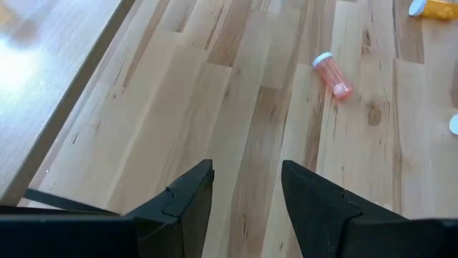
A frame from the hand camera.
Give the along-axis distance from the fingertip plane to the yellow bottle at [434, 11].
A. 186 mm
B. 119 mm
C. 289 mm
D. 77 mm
C
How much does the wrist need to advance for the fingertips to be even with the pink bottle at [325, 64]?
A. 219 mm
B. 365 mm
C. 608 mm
A
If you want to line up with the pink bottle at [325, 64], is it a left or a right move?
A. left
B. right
B
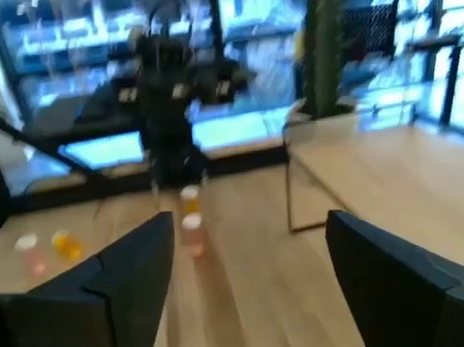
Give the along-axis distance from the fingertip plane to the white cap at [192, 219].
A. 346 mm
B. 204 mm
A
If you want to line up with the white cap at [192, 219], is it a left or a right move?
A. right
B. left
B
